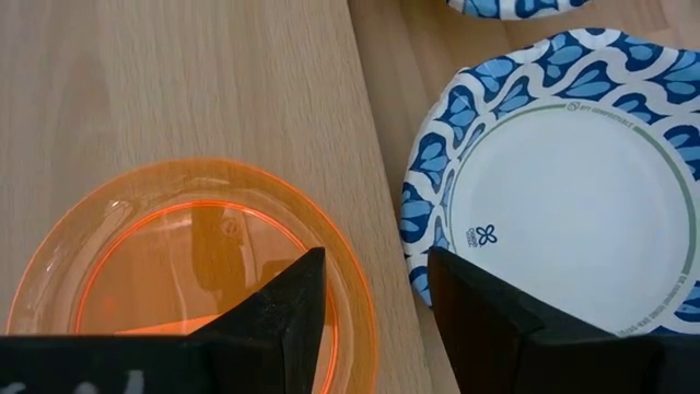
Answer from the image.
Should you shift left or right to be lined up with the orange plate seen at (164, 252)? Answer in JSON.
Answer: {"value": "left"}
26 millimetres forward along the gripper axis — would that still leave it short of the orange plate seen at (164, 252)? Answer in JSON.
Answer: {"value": true}
